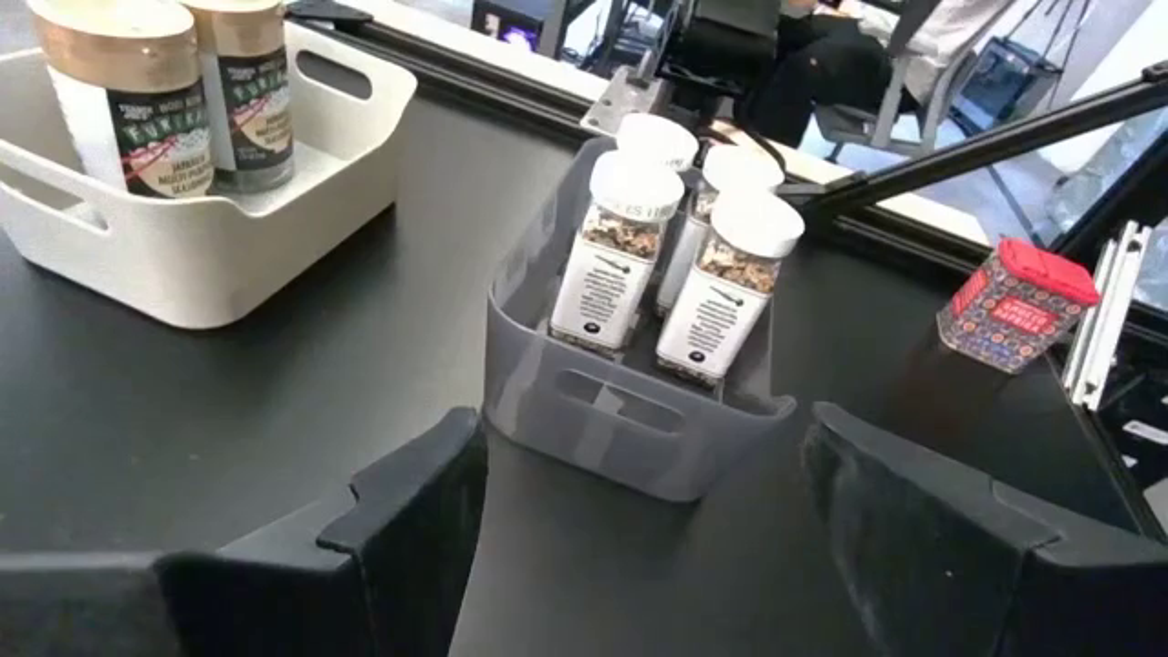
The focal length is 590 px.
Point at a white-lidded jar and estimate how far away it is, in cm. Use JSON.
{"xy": [756, 221], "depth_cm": 29.0}
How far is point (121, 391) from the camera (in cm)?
26.1
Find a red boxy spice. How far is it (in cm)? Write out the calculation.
Position in the image: (1024, 298)
Endpoints: (977, 272), (1053, 340)
Apparent size = sqrt((1053 - 977)^2 + (340 - 272)^2) = 102 px
Actual size: about 7.2 cm
Distance from the camera = focal length * actual size / apparent size = 590 * 7.2 / 102 = 41.6 cm
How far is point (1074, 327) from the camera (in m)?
0.486
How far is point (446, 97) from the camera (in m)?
0.541
